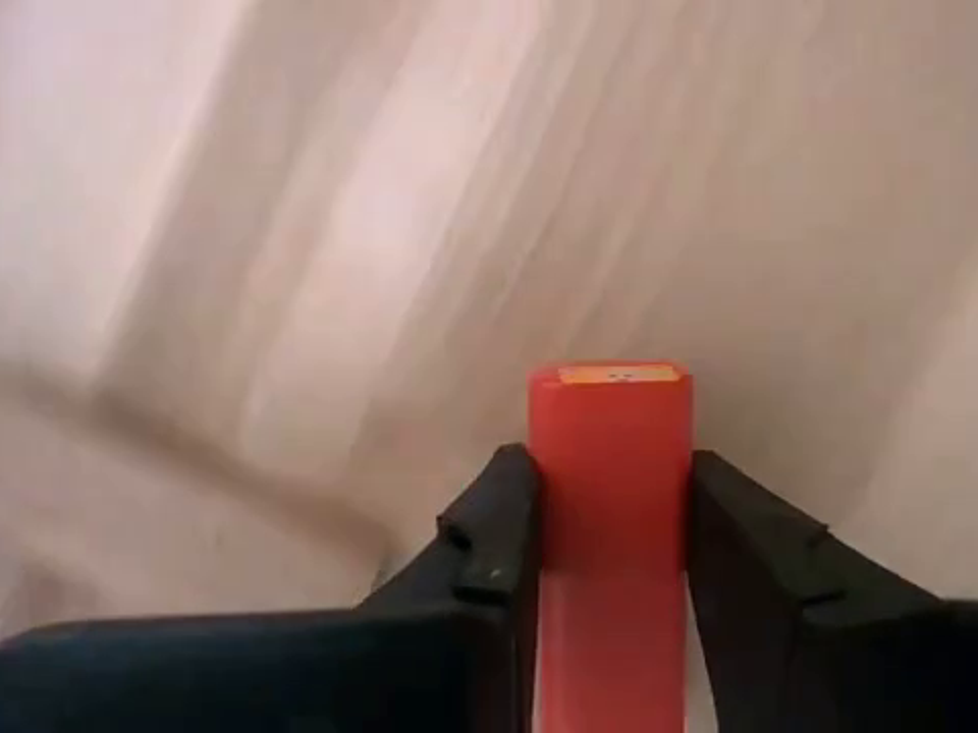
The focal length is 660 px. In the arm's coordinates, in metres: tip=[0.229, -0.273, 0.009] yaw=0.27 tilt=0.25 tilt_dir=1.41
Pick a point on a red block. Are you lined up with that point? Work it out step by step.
Red block: at (608, 440)
Spot straight below the gripper: (608, 488)
Error right in the picture ~ -0.003 m
Error up in the picture ~ 0.012 m
Picture right, in the arm's axes = (cos(yaw), sin(yaw)) = (cos(0.27), sin(0.27)) = (0.964, 0.267)
Picture up, in the arm's axes = (-sin(yaw), cos(yaw)) = (-0.267, 0.964)
Move = error right * picture right + error up * picture up = -0.003 * (0.964, 0.267) + 0.012 * (-0.267, 0.964) = (-0.006, 0.011) m
Goal = tip + move = (0.229, -0.273) + (-0.006, 0.011) = (0.223, -0.262) m
Distance to move = sqrt((-0.006)**2 + 0.011**2) = 0.013 m
Lined up (within 0.02 m)? 0.013 < 0.02, so yes
